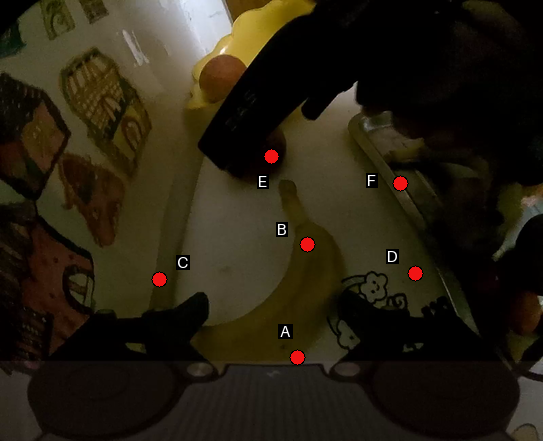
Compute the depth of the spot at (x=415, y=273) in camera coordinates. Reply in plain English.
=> Somewhere near 15.0 cm.
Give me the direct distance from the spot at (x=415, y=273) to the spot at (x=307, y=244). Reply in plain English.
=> Straight line: 7.9 cm.
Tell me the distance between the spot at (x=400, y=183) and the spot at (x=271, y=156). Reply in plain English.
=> Straight line: 12.5 cm.
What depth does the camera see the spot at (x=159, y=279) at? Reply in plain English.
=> The spot at (x=159, y=279) sits about 17.7 cm away.
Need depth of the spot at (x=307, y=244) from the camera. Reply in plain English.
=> Depth: 17.7 cm.
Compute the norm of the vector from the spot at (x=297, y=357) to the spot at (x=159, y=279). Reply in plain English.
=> Approximately 11.5 cm.
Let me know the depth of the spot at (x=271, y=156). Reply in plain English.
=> Roughly 24.1 cm.
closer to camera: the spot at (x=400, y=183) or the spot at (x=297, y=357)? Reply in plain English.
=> The spot at (x=297, y=357) is nearer.
